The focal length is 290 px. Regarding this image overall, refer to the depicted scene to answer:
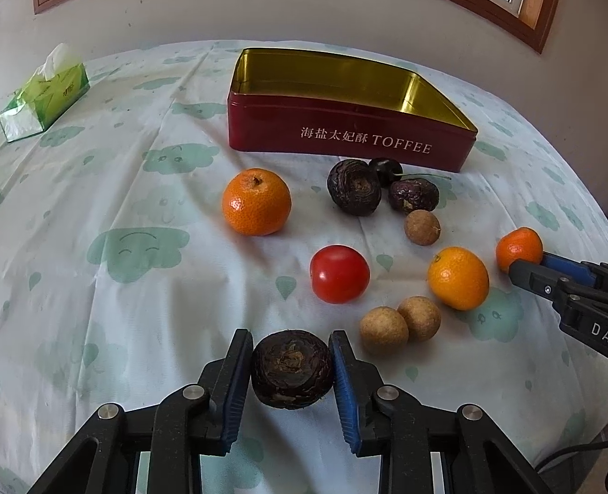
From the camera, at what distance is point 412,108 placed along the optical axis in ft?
1.152

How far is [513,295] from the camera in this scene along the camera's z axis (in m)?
0.175

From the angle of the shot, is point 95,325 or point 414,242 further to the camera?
point 414,242

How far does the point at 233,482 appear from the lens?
0.295 ft

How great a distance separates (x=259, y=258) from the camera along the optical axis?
16.3 centimetres

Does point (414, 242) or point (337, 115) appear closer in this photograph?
point (414, 242)

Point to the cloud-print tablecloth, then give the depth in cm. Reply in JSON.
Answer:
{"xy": [101, 297], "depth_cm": 13.2}

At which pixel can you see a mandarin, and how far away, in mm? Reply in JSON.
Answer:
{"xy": [256, 201], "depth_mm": 154}

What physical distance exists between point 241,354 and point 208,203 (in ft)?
0.390

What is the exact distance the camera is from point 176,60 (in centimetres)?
39.4

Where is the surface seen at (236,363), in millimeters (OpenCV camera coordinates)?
(-23, 40, 91)

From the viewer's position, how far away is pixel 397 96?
0.356m

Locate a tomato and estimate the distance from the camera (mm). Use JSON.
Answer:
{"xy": [339, 274], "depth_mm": 138}

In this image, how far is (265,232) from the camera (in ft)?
0.540

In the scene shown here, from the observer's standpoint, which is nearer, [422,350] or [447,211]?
[422,350]

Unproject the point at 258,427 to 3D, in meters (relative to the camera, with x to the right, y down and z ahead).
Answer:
(-0.019, 0.079, 0.108)

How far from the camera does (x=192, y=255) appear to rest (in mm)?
159

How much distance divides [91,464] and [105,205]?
0.183m

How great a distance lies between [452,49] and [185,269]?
2.895 feet

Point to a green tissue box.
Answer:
(45, 101)

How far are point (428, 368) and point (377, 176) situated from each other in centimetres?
12.9

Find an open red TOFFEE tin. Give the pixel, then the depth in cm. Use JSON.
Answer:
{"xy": [335, 134], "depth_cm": 22.0}
